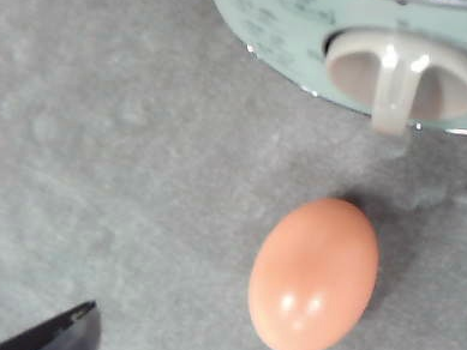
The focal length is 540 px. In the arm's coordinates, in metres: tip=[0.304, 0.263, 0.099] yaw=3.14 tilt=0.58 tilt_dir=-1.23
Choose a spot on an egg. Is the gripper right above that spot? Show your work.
Egg: at (313, 278)
Where the gripper would land: (327, 314)
Gap right in the picture: about -0.005 m
Gap up in the picture: about 0.012 m
Picture right, in the arm's axes = (cos(yaw), sin(yaw)) = (cos(3.14), sin(3.14)) = (-1.000, 0.002)
Picture up, in the arm's axes = (-sin(yaw), cos(yaw)) = (-0.002, -1.000)
Move = gap right * picture right + gap up * picture up = -0.005 * (-1.000, 0.002) + 0.012 * (-0.002, -1.000) = (0.005, -0.012) m
Goal = tip + move = (0.304, 0.263) + (0.005, -0.012) = (0.309, 0.251) m
Distance to move = sqrt(0.005^2 + (-0.012)^2) = 0.013 m
Lined up (within 0.02 m)? 0.013 < 0.02, so yes
